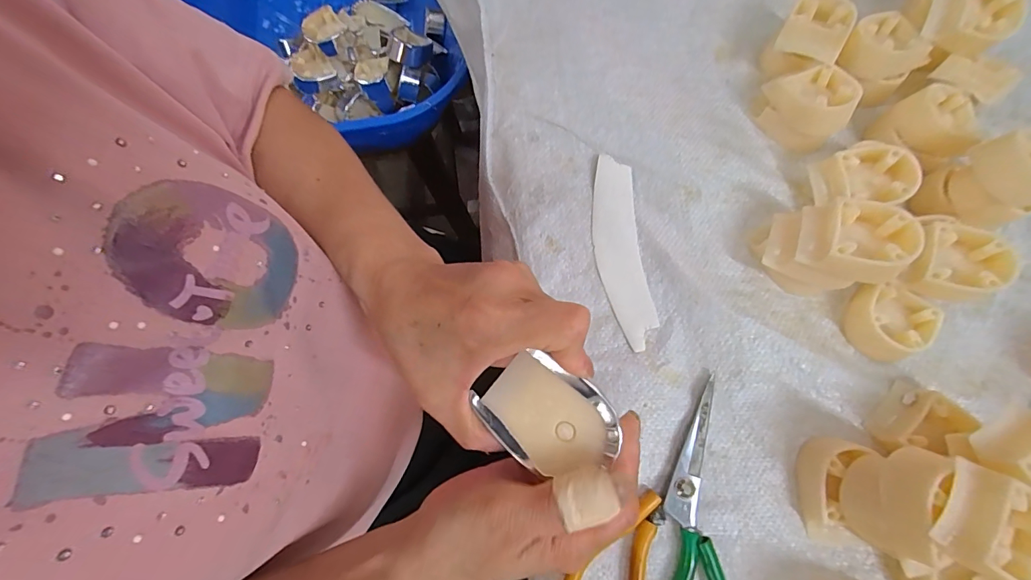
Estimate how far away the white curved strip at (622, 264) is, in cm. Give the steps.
Endpoints: (602, 154), (638, 352)
True size ~ 15.3 cm
Apparent size = sqrt((638 - 602)**2 + (352 - 154)**2) = 201 px
Focal length ~ 430 px
Distance = focal length * true size / apparent size = 430 * 15.3 / 201 = 32.7 cm
